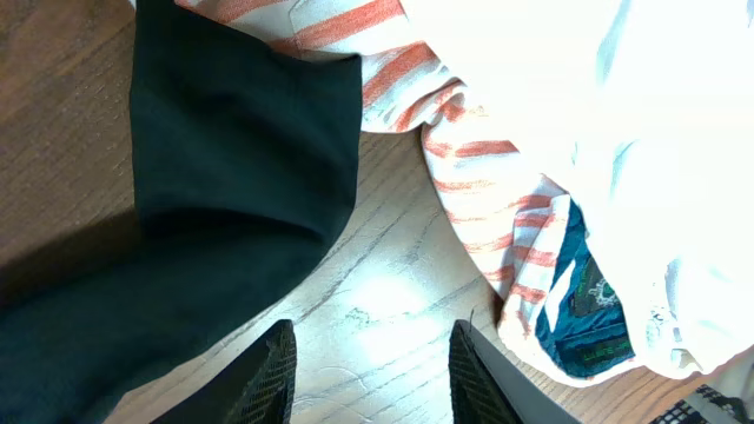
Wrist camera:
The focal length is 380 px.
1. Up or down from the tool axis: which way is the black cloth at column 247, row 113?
up
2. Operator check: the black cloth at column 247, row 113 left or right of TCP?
left
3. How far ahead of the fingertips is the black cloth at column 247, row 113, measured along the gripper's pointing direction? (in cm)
approx. 9.2 cm
